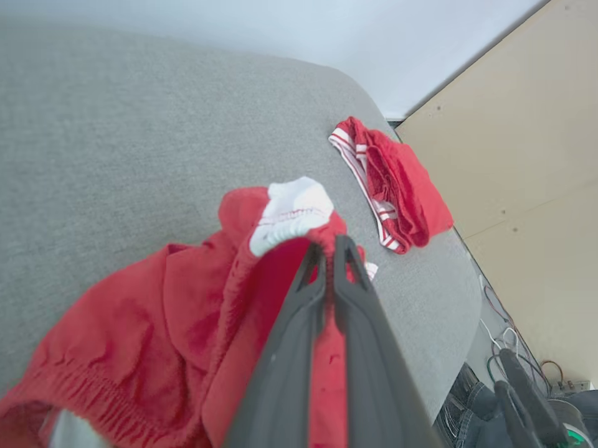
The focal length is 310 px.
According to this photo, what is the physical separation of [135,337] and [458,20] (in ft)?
3.388

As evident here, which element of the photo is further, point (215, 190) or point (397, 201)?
point (397, 201)

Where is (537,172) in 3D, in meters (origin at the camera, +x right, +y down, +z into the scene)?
(0.813, -0.180, 0.943)

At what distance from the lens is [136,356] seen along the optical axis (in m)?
0.155

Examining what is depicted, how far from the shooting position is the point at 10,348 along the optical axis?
14.2 centimetres

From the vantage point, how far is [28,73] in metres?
0.221

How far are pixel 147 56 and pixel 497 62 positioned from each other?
1.187m

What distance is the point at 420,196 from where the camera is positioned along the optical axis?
368 millimetres

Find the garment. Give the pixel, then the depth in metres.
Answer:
[189, 323], 0.160 metres

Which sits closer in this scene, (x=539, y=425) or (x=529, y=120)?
(x=539, y=425)

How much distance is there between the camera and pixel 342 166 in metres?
0.403

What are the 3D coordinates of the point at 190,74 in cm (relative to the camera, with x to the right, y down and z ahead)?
(-11.2, -15.5, 32.6)

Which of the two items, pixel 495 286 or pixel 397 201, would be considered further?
pixel 495 286

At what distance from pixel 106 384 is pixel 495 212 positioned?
118.9 centimetres

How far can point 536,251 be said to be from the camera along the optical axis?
0.963m

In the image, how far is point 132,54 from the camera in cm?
29.4

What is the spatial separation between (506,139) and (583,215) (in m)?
0.374

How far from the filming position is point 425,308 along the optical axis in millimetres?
370
